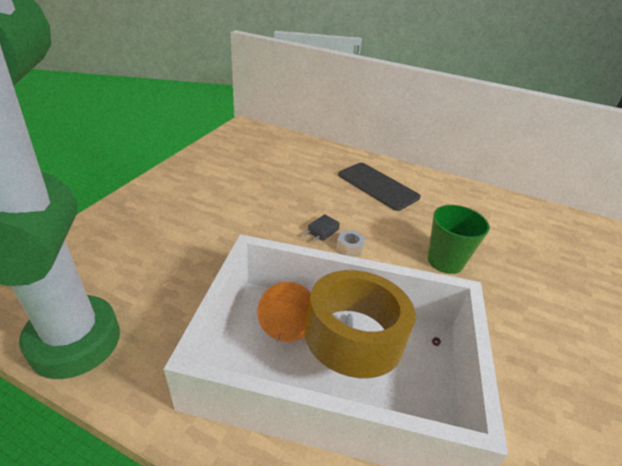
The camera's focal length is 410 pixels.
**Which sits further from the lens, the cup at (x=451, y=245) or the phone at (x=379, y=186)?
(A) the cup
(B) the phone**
B

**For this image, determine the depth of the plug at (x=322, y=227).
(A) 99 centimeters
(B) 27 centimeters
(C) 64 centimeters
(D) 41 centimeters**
C

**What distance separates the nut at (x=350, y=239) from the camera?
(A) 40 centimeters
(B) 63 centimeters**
B

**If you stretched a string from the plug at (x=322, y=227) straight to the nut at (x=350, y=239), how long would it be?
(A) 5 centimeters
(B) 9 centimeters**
A

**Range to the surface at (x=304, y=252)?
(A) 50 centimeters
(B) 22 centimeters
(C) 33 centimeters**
A

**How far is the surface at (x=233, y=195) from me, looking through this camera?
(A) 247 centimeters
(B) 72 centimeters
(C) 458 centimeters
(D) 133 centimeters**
B

